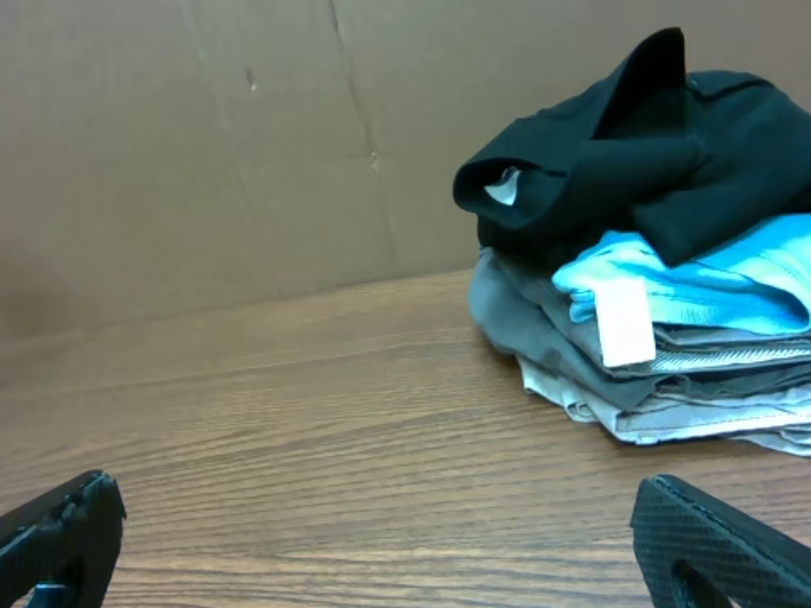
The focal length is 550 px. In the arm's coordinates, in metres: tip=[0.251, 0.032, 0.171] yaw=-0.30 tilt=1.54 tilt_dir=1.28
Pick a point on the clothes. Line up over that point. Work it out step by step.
Clothes: at (720, 161)
Going straight down, the gripper lands: below the picture
Error right in the picture: about 0.191 m
Error up in the picture: about 0.245 m
Picture right, in the arm's axes = (cos(yaw), sin(yaw)) = (cos(-0.30), sin(-0.30)) = (0.955, -0.296)
Picture up, in the arm's axes = (-sin(yaw), cos(yaw)) = (0.296, 0.955)
Move = error right * picture right + error up * picture up = 0.191 * (0.955, -0.296) + 0.245 * (0.296, 0.955) = (0.255, 0.177) m
Target = tip + move = (0.251, 0.032) + (0.255, 0.177) = (0.506, 0.209) m
Distance to move = sqrt(0.255^2 + 0.177^2) = 0.310 m
Lined up already (within 0.02 m)? 0.310 >= 0.02, so no
